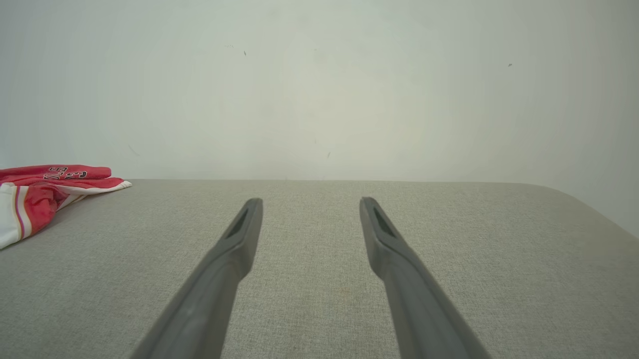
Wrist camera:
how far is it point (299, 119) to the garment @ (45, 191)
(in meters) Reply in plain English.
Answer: Point (299, 119) and the garment @ (45, 191) sit about 0.46 m from each other.
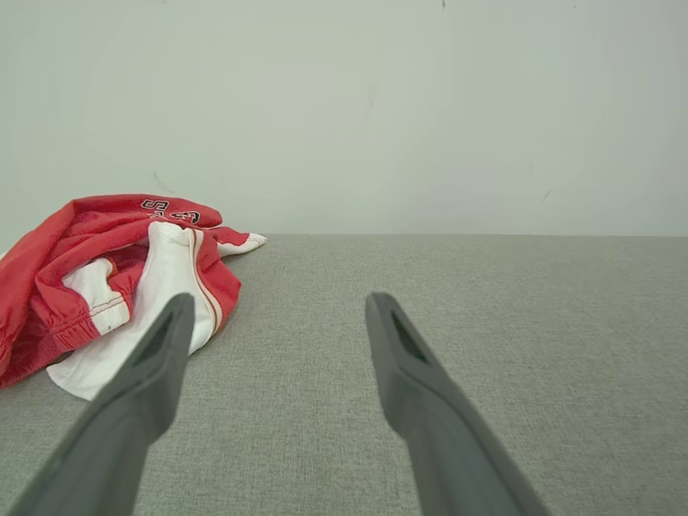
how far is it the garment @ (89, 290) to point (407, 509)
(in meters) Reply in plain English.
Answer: The garment @ (89, 290) and point (407, 509) sit about 0.21 m from each other.
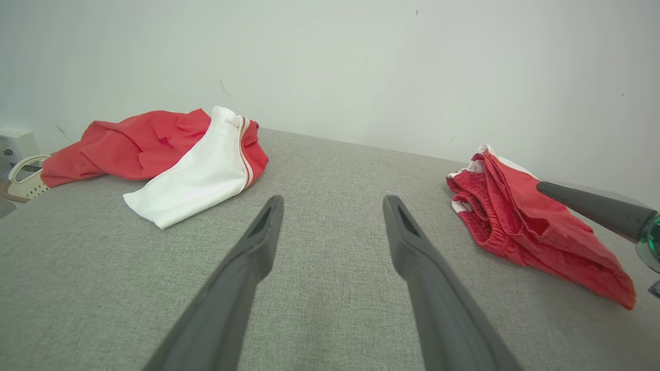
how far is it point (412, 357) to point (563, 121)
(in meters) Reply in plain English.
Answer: Point (412, 357) and point (563, 121) sit about 0.72 m from each other.
